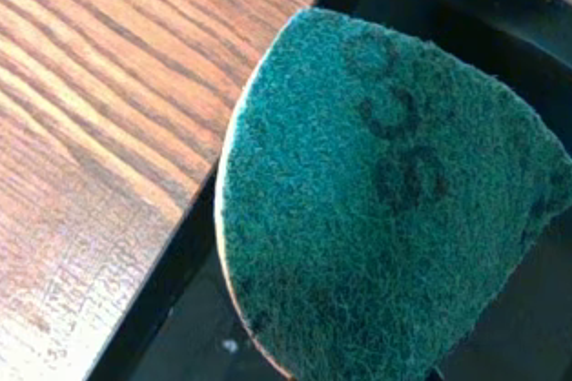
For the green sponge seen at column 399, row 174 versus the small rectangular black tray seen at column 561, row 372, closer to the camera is the green sponge.
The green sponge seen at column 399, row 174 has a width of 44 millimeters.
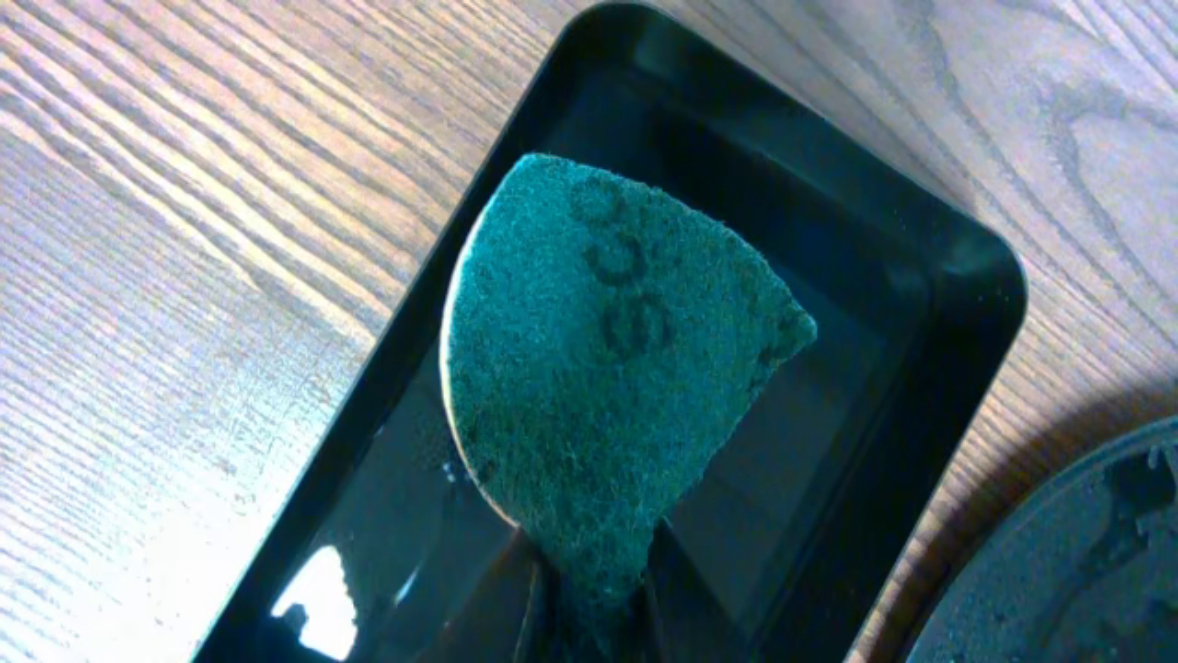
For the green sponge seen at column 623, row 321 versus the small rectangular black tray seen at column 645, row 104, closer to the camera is the green sponge.
